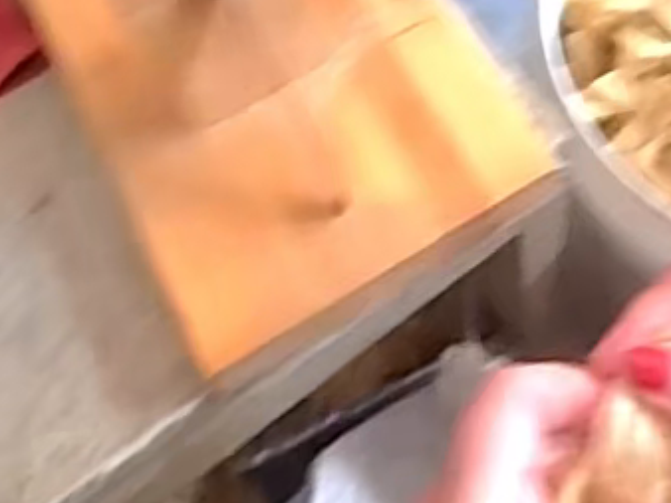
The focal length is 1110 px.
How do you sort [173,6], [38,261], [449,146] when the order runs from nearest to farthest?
[173,6]
[449,146]
[38,261]

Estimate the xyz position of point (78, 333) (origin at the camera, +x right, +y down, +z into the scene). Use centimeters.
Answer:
(-9.4, 2.9, 43.6)

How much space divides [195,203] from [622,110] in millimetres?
248

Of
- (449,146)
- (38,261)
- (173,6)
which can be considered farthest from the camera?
(38,261)

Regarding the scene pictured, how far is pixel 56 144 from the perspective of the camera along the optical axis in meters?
0.459

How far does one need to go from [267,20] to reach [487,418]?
15.4 centimetres

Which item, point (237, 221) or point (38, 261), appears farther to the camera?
point (38, 261)

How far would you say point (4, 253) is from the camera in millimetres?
450

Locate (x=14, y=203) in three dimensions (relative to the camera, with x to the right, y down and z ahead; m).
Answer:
(-0.124, -0.020, 0.457)

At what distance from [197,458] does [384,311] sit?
0.293 feet

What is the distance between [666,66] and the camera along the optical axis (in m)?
0.553

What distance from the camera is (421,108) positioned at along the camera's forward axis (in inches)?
16.01

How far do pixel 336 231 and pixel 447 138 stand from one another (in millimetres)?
53

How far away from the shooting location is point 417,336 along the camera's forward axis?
736 millimetres

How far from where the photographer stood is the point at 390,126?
16.03 inches

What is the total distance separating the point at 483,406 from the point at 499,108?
0.460ft

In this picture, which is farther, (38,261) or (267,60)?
(38,261)

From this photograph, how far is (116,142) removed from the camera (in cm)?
42.9

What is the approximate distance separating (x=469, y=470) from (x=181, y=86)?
0.579 ft

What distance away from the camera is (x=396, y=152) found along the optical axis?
0.403 meters

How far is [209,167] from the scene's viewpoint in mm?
414

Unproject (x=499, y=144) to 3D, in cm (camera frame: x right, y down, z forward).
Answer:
(5.9, -3.9, 39.7)
